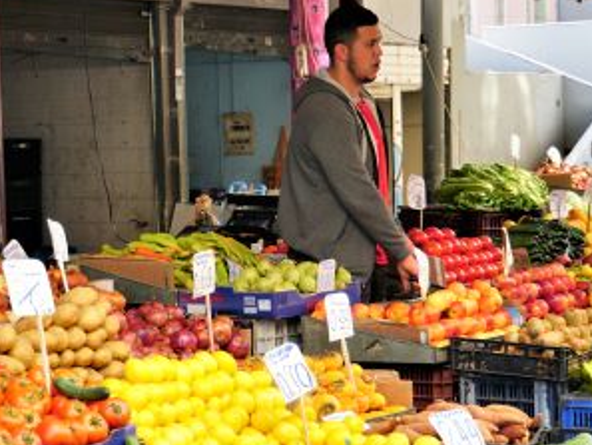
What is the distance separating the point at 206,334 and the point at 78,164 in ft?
22.9

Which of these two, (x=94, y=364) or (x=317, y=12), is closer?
(x=94, y=364)

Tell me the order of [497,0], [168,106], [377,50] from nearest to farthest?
[377,50], [168,106], [497,0]

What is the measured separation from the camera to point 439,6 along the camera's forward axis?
1734 centimetres

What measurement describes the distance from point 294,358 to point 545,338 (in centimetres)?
284

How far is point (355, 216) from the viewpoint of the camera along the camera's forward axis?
694 centimetres

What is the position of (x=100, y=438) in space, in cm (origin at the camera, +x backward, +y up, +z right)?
(-459, -69, -63)

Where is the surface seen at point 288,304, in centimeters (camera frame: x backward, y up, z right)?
(-737, -42, -4)

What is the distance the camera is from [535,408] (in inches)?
258

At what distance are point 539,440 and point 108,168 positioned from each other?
8.50 metres

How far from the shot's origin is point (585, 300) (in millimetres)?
8571

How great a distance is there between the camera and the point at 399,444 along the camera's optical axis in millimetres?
5129

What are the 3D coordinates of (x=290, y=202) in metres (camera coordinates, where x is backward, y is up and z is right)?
(-7.14, 0.10, -0.03)

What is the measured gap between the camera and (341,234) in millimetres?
7172

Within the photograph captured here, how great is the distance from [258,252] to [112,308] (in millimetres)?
2670

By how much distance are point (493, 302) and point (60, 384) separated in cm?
365

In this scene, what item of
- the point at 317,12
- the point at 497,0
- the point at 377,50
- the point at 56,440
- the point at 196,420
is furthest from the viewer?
the point at 497,0

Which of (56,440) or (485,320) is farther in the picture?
(485,320)

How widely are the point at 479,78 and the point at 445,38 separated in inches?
124

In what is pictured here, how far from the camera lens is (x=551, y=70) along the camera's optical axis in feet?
87.2

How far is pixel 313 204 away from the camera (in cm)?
708

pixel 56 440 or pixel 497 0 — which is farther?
pixel 497 0

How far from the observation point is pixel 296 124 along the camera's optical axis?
7.00 m
